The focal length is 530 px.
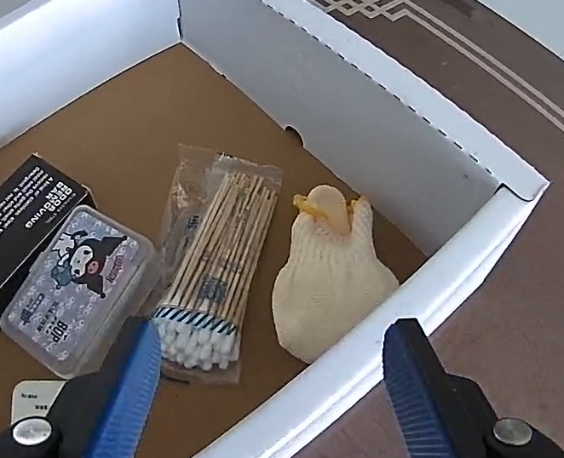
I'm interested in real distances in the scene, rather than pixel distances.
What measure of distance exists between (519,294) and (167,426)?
20.0cm

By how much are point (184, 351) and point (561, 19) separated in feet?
4.845

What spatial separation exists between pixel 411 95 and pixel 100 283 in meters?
0.184

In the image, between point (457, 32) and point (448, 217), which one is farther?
point (457, 32)

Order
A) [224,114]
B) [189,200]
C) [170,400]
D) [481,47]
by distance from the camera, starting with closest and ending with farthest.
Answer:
1. [170,400]
2. [189,200]
3. [224,114]
4. [481,47]

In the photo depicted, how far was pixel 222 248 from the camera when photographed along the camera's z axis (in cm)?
28.3

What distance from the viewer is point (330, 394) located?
7.06 inches

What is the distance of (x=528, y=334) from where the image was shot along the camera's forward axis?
262mm

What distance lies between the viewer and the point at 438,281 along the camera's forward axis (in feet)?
0.652

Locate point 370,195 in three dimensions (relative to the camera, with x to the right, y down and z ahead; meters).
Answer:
(0.051, -0.019, 0.299)

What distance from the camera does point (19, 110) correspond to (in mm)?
353

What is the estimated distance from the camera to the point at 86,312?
25.9 centimetres

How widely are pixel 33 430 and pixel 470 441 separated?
7.2 cm

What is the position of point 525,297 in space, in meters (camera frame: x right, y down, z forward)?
(0.137, 0.040, 0.272)

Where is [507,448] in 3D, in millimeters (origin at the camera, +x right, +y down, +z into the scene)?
(36, 35, 73)

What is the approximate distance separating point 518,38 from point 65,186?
14.31 inches

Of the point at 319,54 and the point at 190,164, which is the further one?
the point at 190,164

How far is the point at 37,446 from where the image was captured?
7.2 cm

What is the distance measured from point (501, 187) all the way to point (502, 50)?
0.213 m

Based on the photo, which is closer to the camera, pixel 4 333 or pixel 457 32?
pixel 4 333

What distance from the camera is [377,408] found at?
246 millimetres

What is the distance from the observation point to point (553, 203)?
302 mm

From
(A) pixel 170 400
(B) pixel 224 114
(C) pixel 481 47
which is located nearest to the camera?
(A) pixel 170 400
